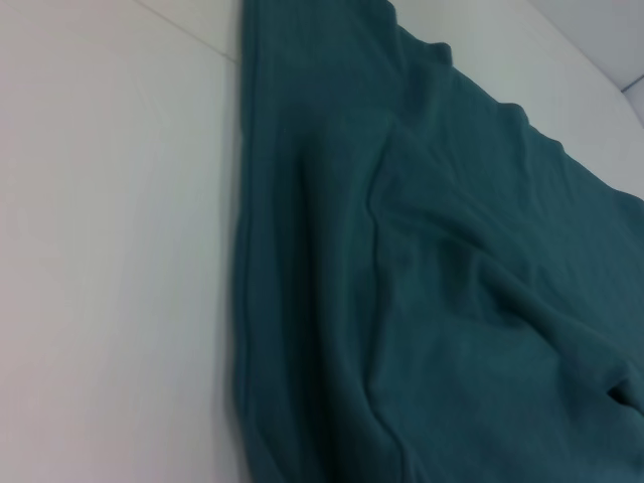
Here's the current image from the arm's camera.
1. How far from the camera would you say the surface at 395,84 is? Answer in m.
The depth is 0.426 m.
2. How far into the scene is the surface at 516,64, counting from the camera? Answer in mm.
It's about 682 mm away.
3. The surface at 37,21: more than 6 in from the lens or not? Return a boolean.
true
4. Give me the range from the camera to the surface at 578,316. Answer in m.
Approximately 0.422 m.
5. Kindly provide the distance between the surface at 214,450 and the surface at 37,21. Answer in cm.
Close to 17.0 cm.
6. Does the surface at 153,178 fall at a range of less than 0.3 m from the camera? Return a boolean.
true
